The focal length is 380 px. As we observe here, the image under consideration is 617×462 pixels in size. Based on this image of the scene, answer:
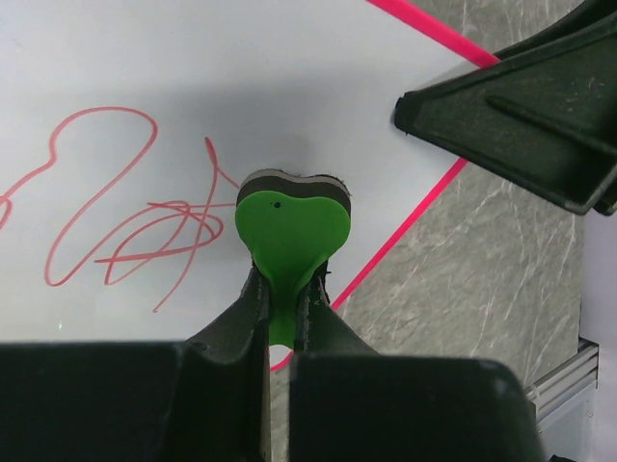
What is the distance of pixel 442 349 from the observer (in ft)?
1.536

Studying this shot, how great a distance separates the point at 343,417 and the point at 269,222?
0.088 metres

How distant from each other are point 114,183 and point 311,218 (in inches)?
3.44

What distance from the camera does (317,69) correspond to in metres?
0.136

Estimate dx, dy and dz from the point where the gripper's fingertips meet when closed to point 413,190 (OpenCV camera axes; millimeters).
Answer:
(59, -40, 41)

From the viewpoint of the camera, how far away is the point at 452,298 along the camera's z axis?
46.1cm

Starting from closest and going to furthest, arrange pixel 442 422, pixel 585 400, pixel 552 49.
pixel 442 422
pixel 552 49
pixel 585 400

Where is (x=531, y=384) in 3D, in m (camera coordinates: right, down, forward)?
(0.353, 0.238, 0.586)

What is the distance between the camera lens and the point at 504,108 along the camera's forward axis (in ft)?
0.462

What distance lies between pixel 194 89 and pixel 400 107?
0.081m

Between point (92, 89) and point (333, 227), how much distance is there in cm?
9.5

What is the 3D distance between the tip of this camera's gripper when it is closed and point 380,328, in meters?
0.290

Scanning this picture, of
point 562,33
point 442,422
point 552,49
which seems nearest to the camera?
point 442,422

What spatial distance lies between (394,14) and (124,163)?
0.114 m

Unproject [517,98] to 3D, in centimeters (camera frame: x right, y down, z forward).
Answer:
(7.9, -5.1, 14.0)

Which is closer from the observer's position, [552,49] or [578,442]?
[552,49]

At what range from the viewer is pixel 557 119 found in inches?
5.45

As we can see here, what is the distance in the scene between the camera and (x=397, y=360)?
1.39 inches

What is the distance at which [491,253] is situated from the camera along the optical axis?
1.579 feet

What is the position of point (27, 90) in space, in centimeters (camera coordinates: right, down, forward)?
(-9.3, -4.7, 12.4)

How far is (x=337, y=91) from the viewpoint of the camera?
0.143m

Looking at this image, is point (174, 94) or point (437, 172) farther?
point (437, 172)

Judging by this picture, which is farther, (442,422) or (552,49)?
(552,49)

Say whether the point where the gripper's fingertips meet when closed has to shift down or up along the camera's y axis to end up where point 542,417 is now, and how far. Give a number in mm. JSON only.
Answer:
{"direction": "down", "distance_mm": 285}

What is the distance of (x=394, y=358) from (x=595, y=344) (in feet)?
2.707

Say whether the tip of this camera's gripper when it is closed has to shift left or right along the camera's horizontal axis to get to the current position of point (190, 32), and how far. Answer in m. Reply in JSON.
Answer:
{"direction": "left", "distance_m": 0.032}

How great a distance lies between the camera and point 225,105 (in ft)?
0.455
